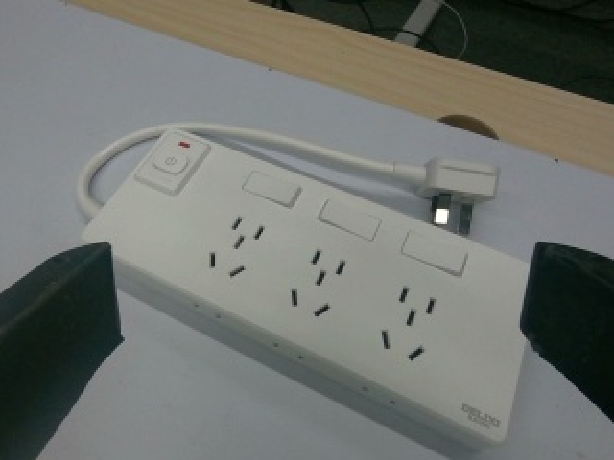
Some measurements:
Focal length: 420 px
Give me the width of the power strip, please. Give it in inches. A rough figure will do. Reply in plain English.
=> About 3 in across.
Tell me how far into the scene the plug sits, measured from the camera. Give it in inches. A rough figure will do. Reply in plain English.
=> 8 in from the camera.
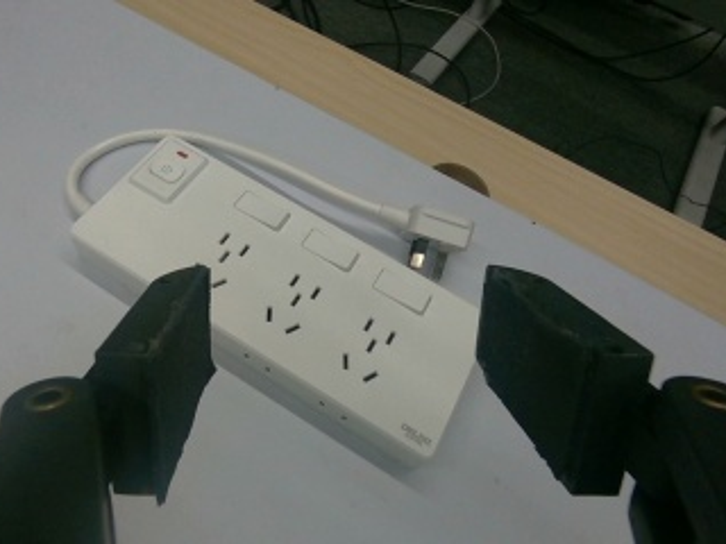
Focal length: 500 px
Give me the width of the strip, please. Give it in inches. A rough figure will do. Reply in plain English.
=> About 4 in across.
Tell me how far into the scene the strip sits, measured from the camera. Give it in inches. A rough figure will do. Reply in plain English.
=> 10 in from the camera.
